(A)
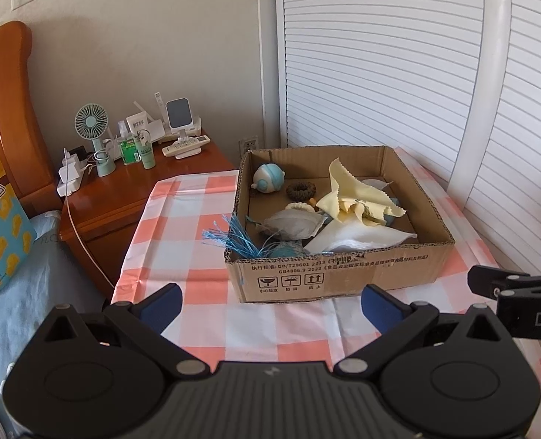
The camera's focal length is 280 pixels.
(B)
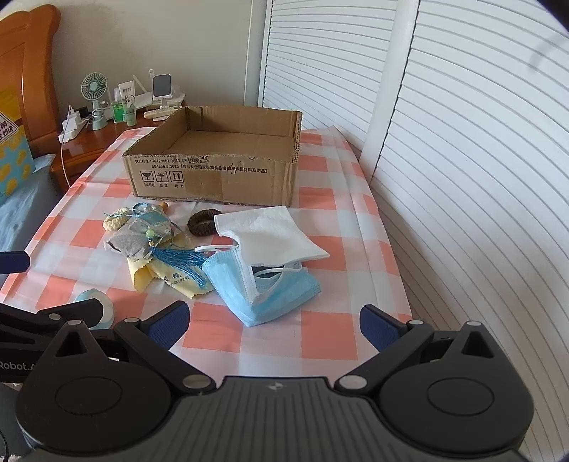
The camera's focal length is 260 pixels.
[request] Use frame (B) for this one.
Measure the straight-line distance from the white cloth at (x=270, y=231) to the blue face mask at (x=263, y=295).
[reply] They're about 107 mm apart.
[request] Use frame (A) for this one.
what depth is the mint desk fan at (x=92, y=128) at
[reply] It's 617 mm away.
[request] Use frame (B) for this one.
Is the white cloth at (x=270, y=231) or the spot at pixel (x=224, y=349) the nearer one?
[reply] Closer: the spot at pixel (x=224, y=349)
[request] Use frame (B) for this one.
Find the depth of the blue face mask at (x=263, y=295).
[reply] 228 mm from the camera.
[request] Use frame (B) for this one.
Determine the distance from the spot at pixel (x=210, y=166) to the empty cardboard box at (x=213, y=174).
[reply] roughly 12 mm
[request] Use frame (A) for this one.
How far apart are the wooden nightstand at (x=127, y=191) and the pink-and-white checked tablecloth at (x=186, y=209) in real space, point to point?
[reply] Roughly 272 mm.
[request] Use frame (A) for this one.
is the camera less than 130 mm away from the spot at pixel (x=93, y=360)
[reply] Yep
